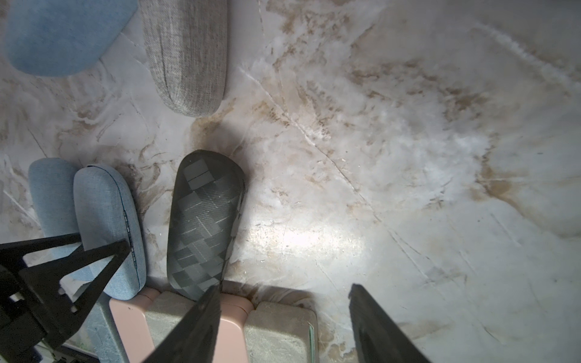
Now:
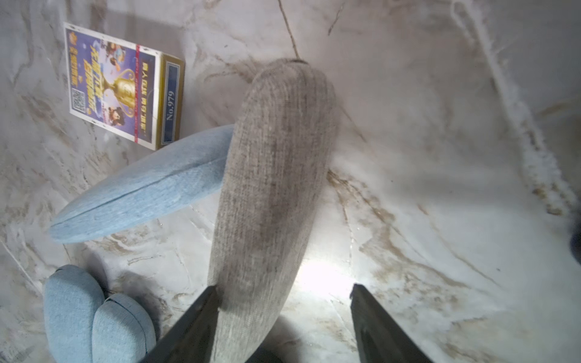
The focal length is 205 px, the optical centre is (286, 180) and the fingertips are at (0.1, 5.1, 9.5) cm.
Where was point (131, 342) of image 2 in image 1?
[105, 190]
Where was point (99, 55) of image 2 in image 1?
out of view
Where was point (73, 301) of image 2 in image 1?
[52, 177]
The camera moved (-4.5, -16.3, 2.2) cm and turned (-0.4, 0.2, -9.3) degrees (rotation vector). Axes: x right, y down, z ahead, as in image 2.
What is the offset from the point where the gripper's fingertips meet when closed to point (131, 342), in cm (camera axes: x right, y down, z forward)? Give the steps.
In image 1: (105, 190)
Lens distortion: small
With the camera's turn undone = (105, 190) rotated by (0.4, -0.2, 9.3) degrees = (105, 159)
Shift in y = 159 - 342 = -183 px
Pixels from centre = 159 - 180 = -21 px
Depth = (focal length · move down - pixels from centre · move ahead) / shift = (205 · (-16.3) - (-21) · 2.2) / (-183) = (-3341.5 - (-46.2)) / (-183) = -3295.3 / (-183) = 18.0 cm
Right of the camera ≈ -13.7 cm
Down from the camera ≈ 13.3 cm
From the fingertips = (right, down, depth) - fingertips = (-13.7, 13.3, 18.0) - (0.1, 5.1, 9.5) = (-13.8, 8.2, 8.5) cm
Between the fingers? no
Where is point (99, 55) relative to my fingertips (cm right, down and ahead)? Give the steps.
In image 1: out of view, so can't triangulate
Depth ≈ 13.8 cm
Right of the camera ≈ -12.6 cm
Down from the camera ≈ -7.9 cm
From the fingertips = (right, down, depth) - fingertips = (-12.6, -7.9, 13.8) - (0.1, 5.1, 9.5) = (-12.7, -13.0, 4.3) cm
Between the fingers? no
